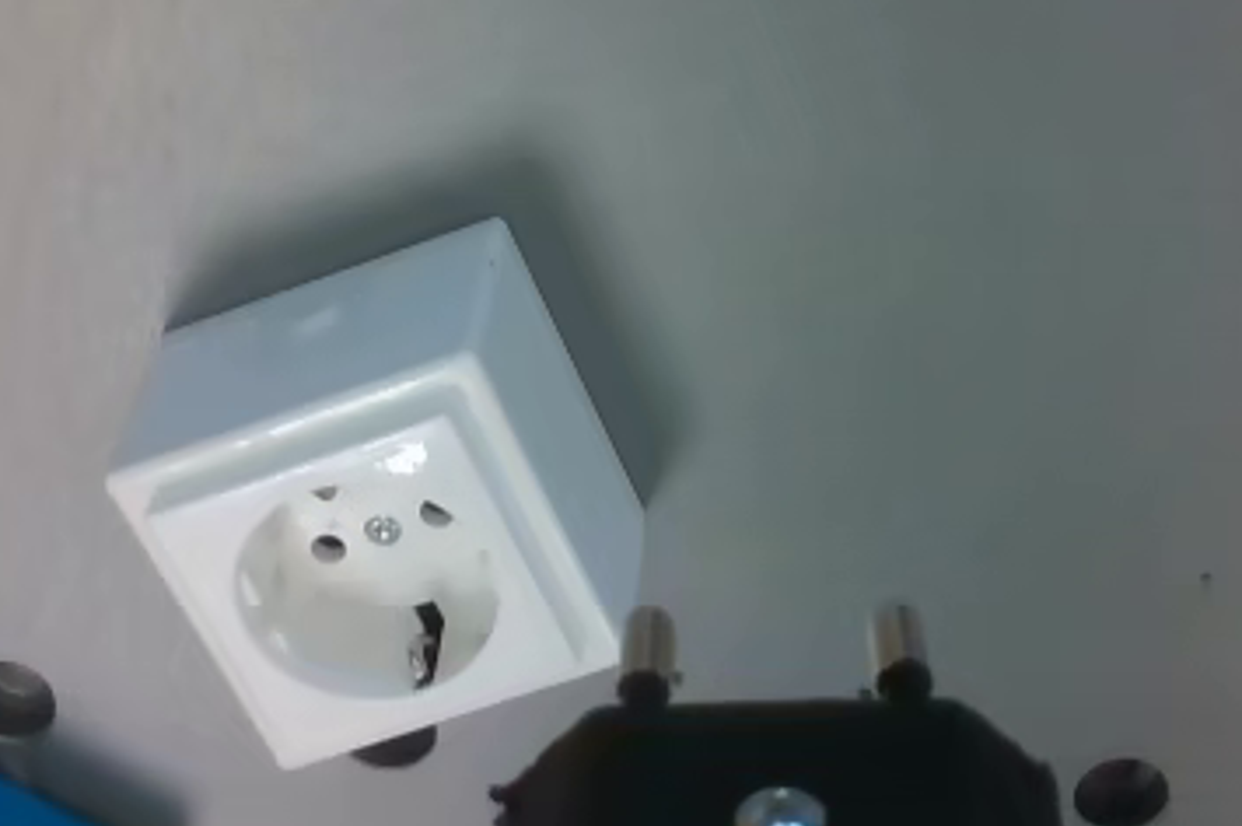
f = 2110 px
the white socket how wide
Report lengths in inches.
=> Something like 2.9 in.
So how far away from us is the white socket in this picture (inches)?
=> Looks like 12.8 in.
